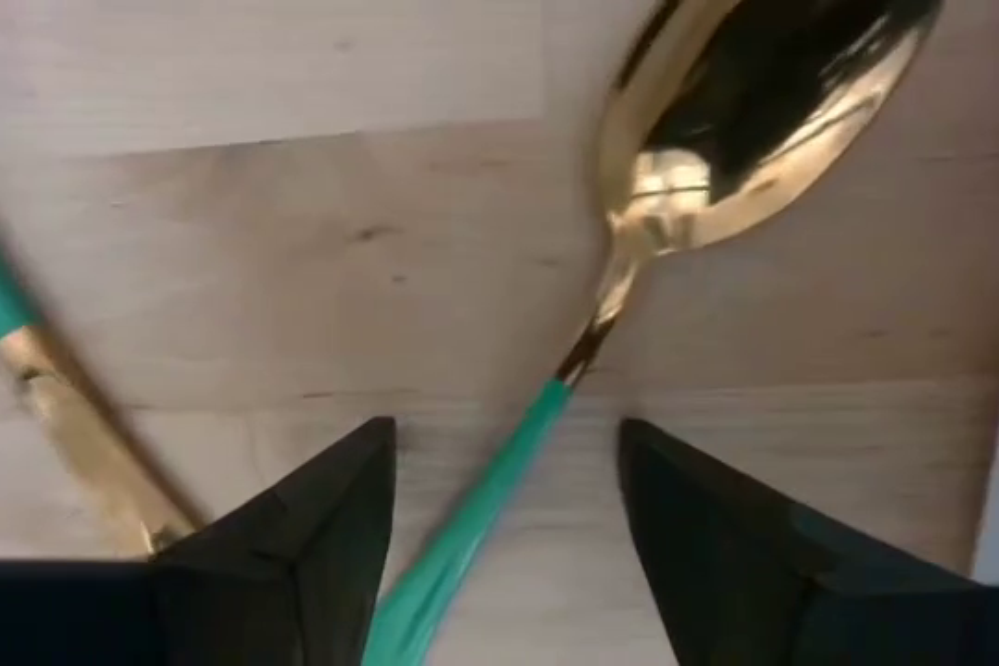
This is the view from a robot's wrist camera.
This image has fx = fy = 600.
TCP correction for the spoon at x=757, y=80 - 3 centimetres to the right, then 6 centimetres up.
